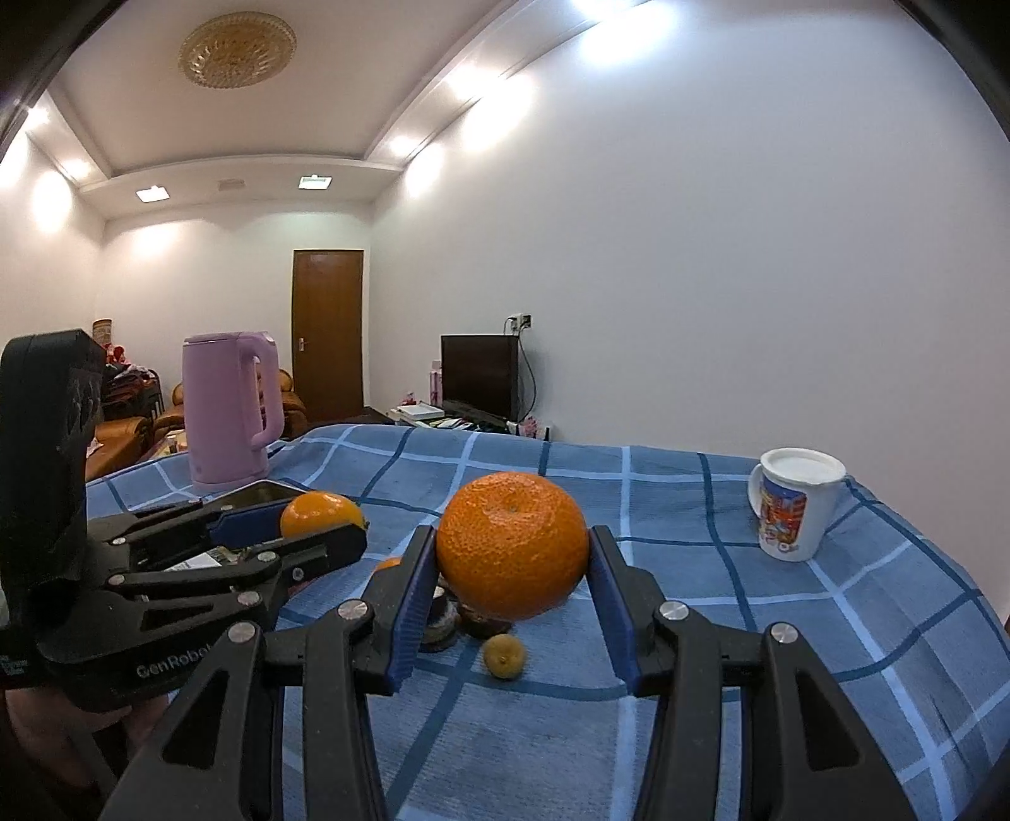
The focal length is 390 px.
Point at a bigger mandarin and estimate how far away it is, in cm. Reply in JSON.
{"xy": [513, 545], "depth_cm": 9.9}
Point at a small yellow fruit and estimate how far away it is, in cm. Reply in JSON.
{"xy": [504, 655], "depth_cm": 20.3}
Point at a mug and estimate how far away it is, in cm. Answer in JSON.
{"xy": [793, 504], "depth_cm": 29.2}
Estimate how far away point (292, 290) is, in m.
3.684
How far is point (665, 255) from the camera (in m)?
1.267
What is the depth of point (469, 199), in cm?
226.2
